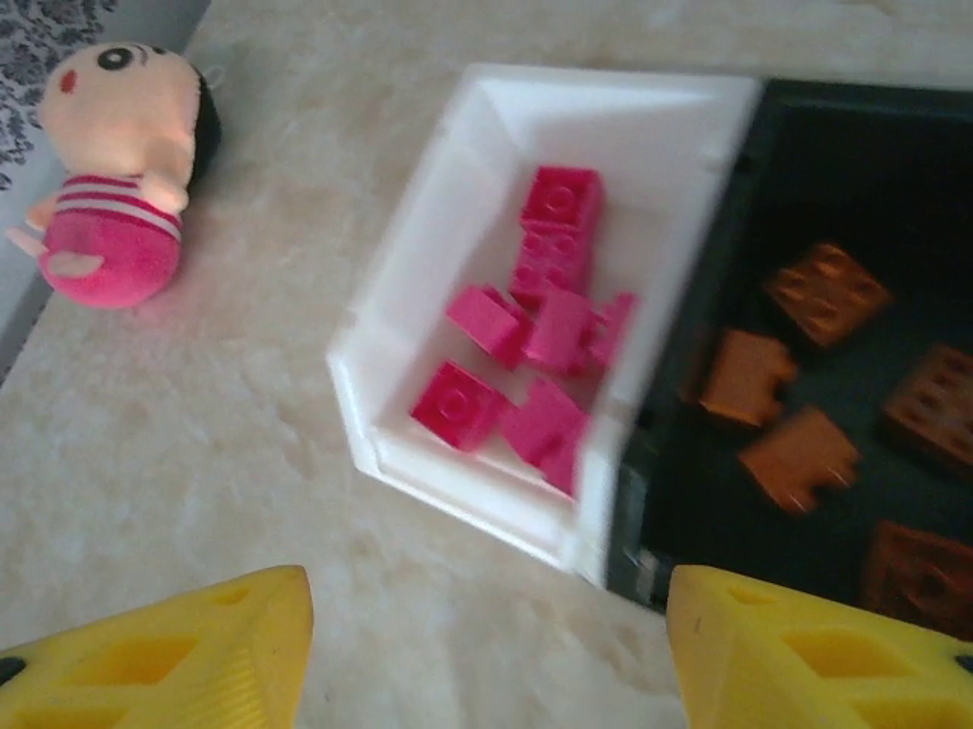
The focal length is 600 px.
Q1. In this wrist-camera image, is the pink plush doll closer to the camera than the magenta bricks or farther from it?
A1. farther

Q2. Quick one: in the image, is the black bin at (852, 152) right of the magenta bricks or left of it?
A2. right

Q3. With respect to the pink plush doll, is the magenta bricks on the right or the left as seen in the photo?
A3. right

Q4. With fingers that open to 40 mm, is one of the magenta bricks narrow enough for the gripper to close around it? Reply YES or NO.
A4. YES

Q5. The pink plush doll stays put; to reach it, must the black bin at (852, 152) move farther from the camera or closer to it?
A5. farther

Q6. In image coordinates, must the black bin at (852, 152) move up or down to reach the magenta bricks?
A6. down

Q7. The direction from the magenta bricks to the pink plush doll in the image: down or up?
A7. up

